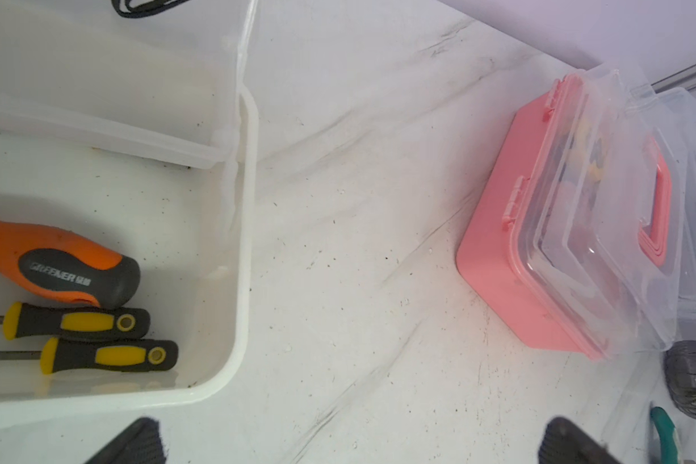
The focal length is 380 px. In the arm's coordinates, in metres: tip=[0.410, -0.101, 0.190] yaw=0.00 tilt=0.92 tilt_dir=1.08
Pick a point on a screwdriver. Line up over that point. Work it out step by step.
Screwdriver: pixel (49, 259)
Going straight down, the gripper lands at: (210, 390)
Gap right in the picture ≈ -0.087 m
Gap up in the picture ≈ 0.059 m
Picture right, in the arm's axes = (cos(yaw), sin(yaw)) = (cos(0.00), sin(0.00)) = (1.000, 0.000)
Picture up, in the arm's axes = (-sin(yaw), cos(yaw)) = (0.000, 1.000)
Move = gap right * picture right + gap up * picture up = -0.087 * (1.000, 0.000) + 0.059 * (0.000, 1.000) = (-0.087, 0.059) m
Goal = tip + move = (0.410, -0.101) + (-0.087, 0.059) = (0.323, -0.042) m
Distance to move = sqrt((-0.087)^2 + 0.059^2) = 0.105 m
Lined up before the move (within 0.02 m)? 0.105 >= 0.02, so no
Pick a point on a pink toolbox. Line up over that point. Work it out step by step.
Pink toolbox: pixel (567, 254)
Going straight down, the gripper lands at: (210, 390)
Gap right in the picture ≈ 0.241 m
Gap up in the picture ≈ 0.089 m
Picture right, in the arm's axes = (cos(yaw), sin(yaw)) = (cos(0.00), sin(0.00)) = (1.000, 0.000)
Picture up, in the arm's axes = (-sin(yaw), cos(yaw)) = (0.000, 1.000)
Move = gap right * picture right + gap up * picture up = 0.241 * (1.000, 0.000) + 0.089 * (0.000, 1.000) = (0.241, 0.089) m
Goal = tip + move = (0.410, -0.101) + (0.241, 0.089) = (0.651, -0.012) m
Distance to move = sqrt(0.241^2 + 0.089^2) = 0.257 m
Lined up before the move (within 0.02 m)? 0.257 >= 0.02, so no
